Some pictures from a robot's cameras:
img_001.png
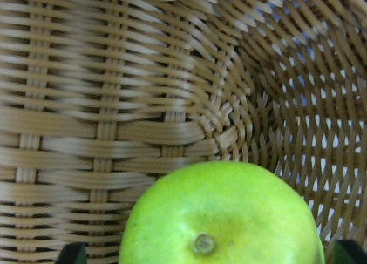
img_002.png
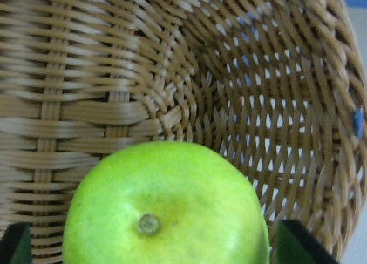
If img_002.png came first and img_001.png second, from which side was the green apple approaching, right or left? Left
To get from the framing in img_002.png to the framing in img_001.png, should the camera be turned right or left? Left
